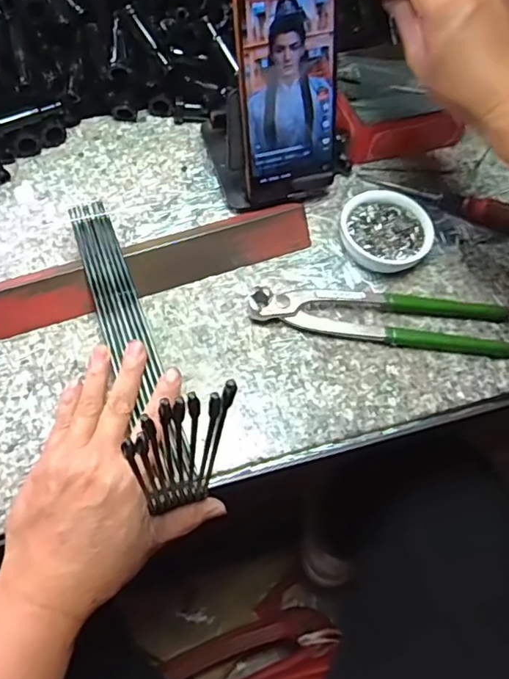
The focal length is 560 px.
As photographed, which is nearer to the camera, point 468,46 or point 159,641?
point 468,46

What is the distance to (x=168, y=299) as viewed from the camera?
44.3 cm

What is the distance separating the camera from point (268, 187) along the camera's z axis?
0.464 meters

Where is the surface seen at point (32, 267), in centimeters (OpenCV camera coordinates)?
(-18.0, -5.9, 44.3)

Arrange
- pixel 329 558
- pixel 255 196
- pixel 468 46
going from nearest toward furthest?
pixel 468 46 < pixel 255 196 < pixel 329 558

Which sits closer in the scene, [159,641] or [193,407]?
[193,407]

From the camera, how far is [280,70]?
40.3 centimetres

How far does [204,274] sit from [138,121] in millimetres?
192

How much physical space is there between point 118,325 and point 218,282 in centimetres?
9.1

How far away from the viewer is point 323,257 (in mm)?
474

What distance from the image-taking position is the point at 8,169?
482mm

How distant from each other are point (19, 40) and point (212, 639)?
0.932 meters

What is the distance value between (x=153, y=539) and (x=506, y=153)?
1.081 ft

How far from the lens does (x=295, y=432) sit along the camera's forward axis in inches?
16.03

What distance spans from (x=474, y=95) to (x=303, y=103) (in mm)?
129

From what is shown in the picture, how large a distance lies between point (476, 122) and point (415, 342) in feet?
0.536

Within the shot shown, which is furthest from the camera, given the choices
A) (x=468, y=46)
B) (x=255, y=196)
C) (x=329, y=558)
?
(x=329, y=558)

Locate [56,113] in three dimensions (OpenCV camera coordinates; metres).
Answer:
(-0.184, -0.209, 0.490)

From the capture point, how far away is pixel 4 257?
1.462 ft

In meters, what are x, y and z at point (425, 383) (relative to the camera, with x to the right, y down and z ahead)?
(0.125, 0.030, 0.433)

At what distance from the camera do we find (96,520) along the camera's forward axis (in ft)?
1.119

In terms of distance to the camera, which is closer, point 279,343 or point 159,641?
point 279,343

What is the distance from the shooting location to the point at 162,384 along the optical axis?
0.387m
